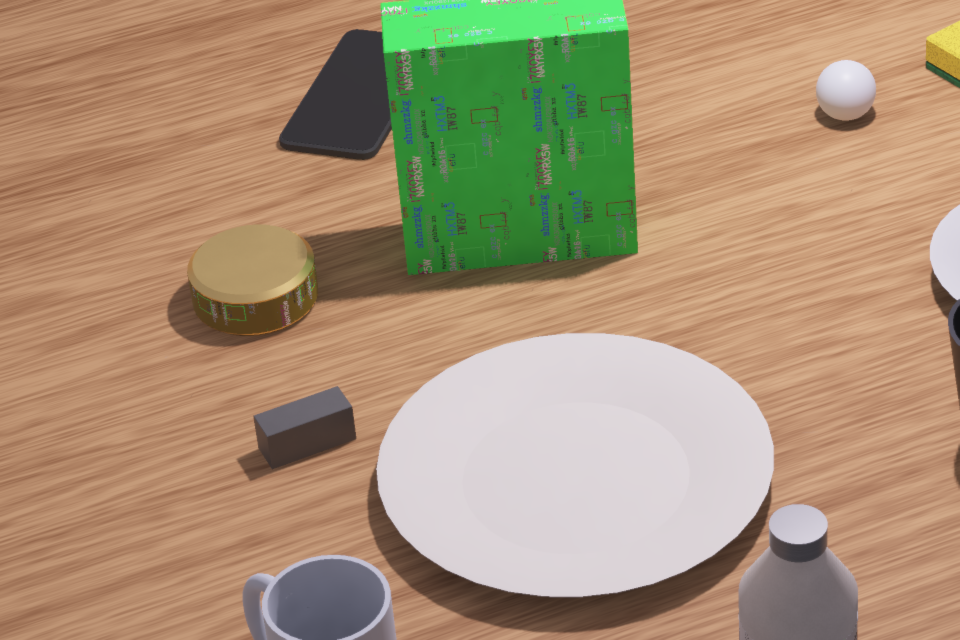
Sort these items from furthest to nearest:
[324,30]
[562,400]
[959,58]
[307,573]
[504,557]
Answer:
[324,30] → [959,58] → [562,400] → [504,557] → [307,573]

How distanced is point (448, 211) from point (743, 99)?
0.285 m

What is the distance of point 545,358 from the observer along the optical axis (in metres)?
1.765

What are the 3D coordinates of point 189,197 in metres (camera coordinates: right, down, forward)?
(-0.206, -0.087, 1.958)

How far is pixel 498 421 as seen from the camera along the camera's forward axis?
1735 mm

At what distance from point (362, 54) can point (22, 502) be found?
51.5 cm

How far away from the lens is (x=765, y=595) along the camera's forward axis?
1.430 metres

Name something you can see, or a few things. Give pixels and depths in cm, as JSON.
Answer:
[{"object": "can", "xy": [253, 280], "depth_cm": 181.8}, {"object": "bottle", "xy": [798, 584], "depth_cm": 142.1}]

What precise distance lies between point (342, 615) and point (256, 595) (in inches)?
1.93

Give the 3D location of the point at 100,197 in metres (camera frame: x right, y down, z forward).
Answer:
(-0.270, -0.087, 1.966)

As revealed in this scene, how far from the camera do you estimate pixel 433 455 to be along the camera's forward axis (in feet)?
5.594

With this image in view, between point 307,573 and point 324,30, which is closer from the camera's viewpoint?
point 307,573

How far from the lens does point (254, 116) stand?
2.033m

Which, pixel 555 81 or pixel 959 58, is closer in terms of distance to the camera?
pixel 555 81

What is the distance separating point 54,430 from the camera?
1.766 meters

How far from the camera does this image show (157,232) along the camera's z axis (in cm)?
192.7

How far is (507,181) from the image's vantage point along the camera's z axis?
1825 millimetres

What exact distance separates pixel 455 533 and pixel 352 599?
0.141m
